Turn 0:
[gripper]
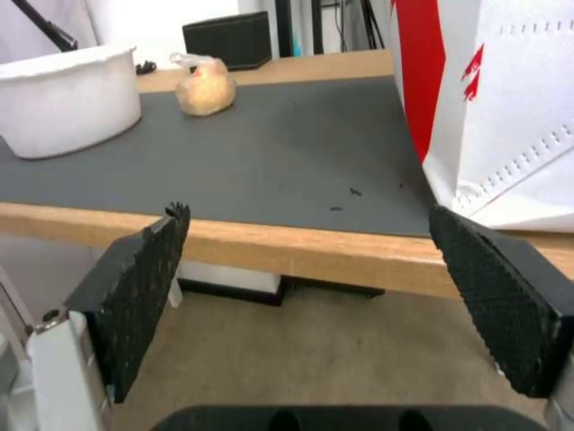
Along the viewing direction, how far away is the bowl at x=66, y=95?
39.7 cm
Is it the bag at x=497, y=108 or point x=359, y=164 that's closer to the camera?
the bag at x=497, y=108
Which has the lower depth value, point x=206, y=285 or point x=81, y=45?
point x=81, y=45
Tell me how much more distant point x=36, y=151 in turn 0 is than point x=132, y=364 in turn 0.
35.5 cm
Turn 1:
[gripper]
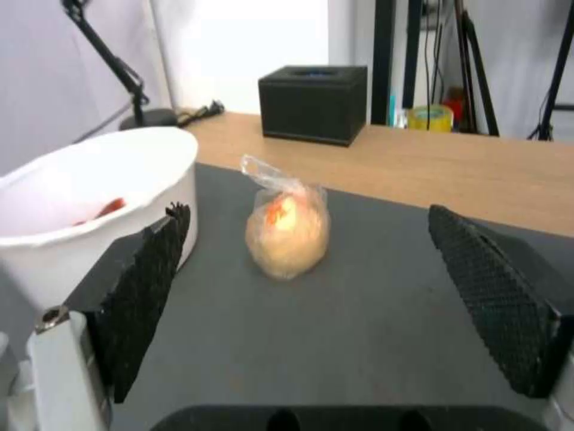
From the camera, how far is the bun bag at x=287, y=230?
30.1 cm
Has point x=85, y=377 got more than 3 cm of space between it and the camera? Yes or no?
yes
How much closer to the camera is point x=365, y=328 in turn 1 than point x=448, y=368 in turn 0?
71.1 cm
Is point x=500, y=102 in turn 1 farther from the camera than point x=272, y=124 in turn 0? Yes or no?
yes
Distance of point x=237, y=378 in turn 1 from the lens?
24.6 cm
